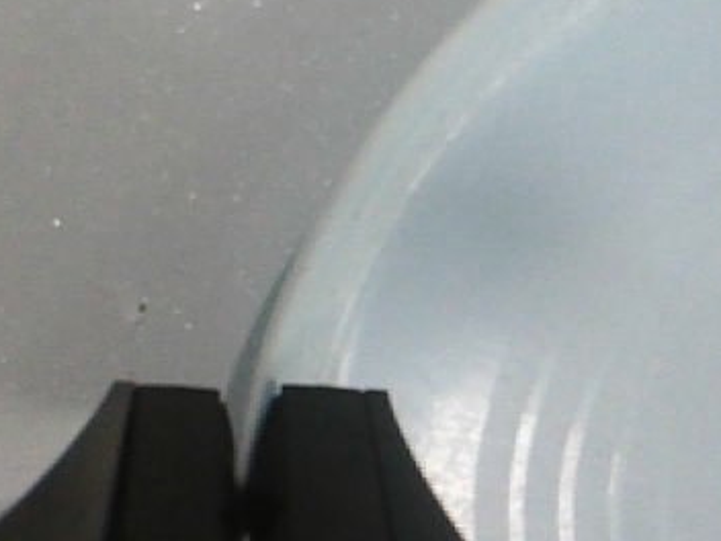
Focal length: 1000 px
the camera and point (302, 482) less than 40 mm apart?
Nope.

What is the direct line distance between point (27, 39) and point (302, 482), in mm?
67

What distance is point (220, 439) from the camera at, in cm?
10.5

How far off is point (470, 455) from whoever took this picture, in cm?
14.2

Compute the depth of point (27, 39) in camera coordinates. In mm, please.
124

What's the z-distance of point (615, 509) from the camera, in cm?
14.7

